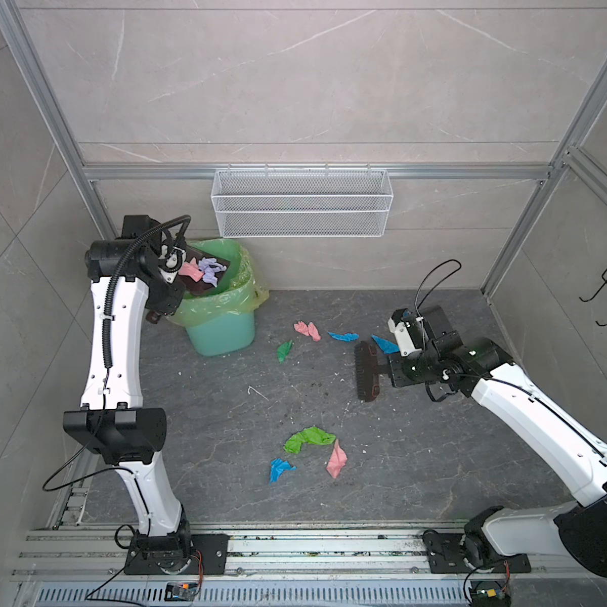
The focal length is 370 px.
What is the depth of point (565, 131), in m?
0.876
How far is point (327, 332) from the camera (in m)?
1.124
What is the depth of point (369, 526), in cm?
80.5
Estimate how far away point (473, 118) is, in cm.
86.2
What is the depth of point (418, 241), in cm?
111.3
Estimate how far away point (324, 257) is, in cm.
117.4
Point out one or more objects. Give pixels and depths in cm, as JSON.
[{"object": "white wire mesh basket", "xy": [243, 209], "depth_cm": 95.5}, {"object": "aluminium mounting rail", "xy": [268, 566], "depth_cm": 74.3}, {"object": "blue paper scrap front", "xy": [278, 466], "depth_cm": 85.2}, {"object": "blue paper scrap", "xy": [347, 337], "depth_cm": 110.1}]
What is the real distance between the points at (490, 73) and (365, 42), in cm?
28.5
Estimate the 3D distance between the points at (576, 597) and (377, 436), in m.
0.467
